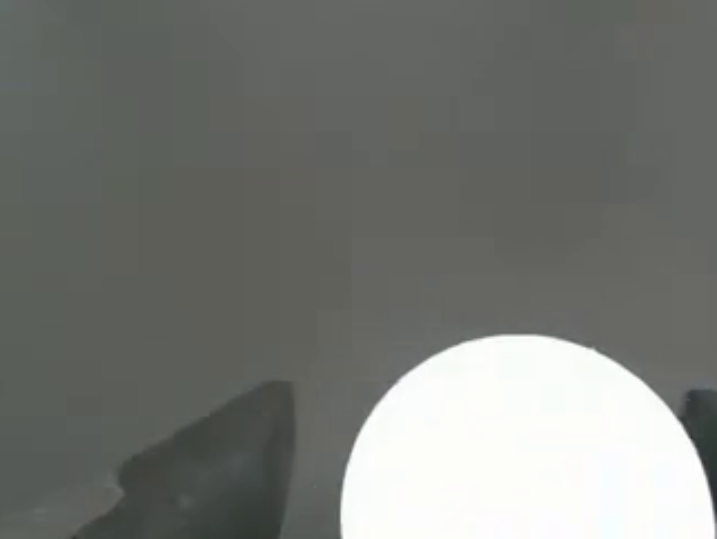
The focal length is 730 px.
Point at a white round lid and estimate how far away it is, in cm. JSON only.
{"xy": [528, 515], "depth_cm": 8.5}
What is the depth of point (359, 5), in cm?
26.4
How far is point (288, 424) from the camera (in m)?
0.098
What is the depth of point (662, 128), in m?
0.240
